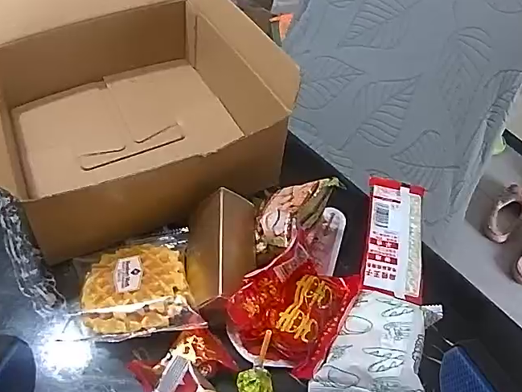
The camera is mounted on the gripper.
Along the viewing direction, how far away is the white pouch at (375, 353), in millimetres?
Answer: Around 328 millimetres.
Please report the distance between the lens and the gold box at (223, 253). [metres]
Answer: Around 0.366 metres.
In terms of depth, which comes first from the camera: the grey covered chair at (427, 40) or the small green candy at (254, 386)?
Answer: The small green candy.
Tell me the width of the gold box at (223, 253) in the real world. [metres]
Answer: Around 0.055 metres.
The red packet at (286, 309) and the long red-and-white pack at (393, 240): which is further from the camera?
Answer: The long red-and-white pack.
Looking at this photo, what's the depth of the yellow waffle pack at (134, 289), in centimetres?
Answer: Around 35.7 centimetres.
